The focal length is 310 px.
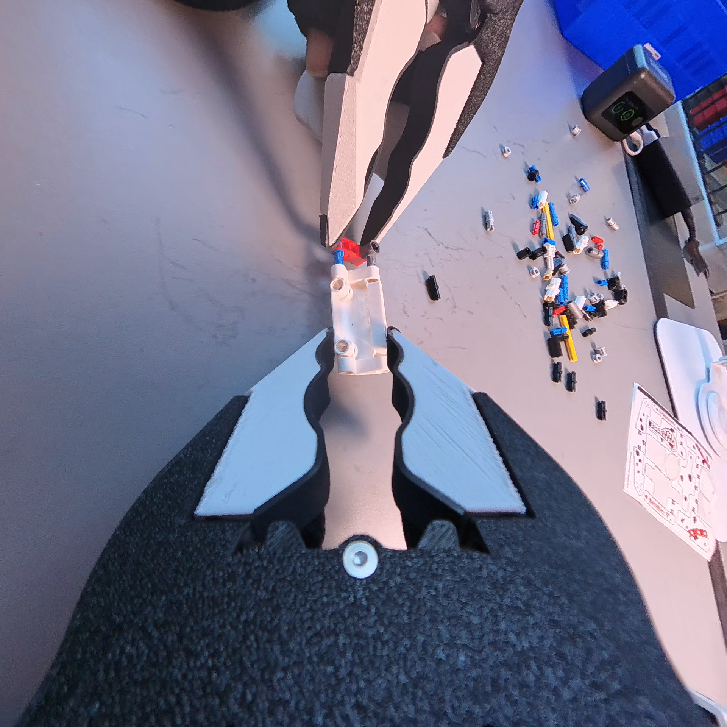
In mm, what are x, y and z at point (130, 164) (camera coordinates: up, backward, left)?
(89, -137, 105)

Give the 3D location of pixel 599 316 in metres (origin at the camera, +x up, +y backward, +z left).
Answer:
(0.043, -0.282, -0.219)

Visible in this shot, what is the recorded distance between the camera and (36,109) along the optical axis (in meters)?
0.125

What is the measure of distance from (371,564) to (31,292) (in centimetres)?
15.0

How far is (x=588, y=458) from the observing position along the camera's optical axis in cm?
23.6

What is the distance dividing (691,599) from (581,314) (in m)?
0.253

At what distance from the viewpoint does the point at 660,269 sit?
377 mm

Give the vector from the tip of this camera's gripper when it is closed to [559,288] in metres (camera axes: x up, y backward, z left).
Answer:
(0.050, -0.110, -0.169)

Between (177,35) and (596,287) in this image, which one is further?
(596,287)

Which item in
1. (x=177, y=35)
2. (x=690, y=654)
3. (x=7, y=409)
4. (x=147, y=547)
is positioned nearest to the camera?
(x=147, y=547)

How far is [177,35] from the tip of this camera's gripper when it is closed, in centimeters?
18.5

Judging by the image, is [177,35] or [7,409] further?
[177,35]

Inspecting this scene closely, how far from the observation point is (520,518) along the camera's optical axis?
6.2cm

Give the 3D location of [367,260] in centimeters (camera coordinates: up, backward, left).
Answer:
(5.5, -16.4, -0.2)

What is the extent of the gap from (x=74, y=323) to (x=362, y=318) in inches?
4.61

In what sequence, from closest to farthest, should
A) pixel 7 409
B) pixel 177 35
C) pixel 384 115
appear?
pixel 7 409, pixel 384 115, pixel 177 35

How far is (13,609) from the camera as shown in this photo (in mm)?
94

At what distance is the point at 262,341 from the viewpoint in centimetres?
14.6

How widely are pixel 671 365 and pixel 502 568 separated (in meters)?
0.412

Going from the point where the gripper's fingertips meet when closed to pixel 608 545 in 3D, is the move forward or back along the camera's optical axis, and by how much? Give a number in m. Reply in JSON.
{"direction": "back", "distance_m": 0.095}

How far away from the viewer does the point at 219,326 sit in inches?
5.47

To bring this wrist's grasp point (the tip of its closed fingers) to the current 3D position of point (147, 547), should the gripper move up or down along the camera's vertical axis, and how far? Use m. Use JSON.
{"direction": "down", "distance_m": 0.049}

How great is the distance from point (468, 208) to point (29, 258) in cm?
25.5

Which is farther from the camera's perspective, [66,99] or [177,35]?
[177,35]

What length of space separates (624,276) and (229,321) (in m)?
0.398

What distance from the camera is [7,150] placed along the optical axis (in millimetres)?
118

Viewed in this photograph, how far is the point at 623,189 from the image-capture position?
0.381m
